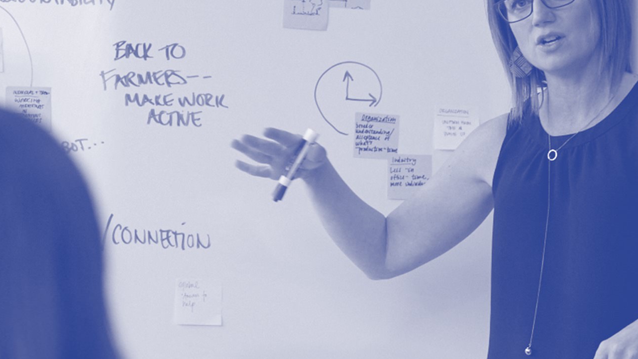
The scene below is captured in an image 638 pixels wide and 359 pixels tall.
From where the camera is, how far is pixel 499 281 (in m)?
2.14

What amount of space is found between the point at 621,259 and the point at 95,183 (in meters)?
0.97

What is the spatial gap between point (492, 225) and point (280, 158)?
39cm

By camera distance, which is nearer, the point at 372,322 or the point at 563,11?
the point at 563,11

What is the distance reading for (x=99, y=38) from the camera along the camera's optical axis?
2.48 meters

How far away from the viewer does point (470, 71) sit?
257 cm

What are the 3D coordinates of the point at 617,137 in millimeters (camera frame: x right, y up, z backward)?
(441, 62, -2042)

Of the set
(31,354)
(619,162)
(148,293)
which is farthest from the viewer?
(148,293)

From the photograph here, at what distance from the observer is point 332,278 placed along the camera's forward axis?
2490 mm

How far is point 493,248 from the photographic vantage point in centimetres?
216

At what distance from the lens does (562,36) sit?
82.2 inches

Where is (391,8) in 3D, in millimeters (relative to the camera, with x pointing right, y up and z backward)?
(135, 324, -2557)

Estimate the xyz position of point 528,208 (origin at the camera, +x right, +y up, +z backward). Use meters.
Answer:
(0.32, -0.05, -2.10)

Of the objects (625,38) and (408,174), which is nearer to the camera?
(625,38)

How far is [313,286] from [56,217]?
1777mm

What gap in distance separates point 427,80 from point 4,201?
1892mm

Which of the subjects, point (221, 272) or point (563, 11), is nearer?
point (563, 11)

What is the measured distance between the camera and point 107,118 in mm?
2470

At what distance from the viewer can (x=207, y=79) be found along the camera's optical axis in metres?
2.50

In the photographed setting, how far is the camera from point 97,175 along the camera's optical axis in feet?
8.11

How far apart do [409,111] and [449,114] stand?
8 centimetres

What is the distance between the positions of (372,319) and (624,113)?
667mm

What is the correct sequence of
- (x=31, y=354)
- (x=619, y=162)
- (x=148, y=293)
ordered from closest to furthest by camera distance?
(x=31, y=354) → (x=619, y=162) → (x=148, y=293)
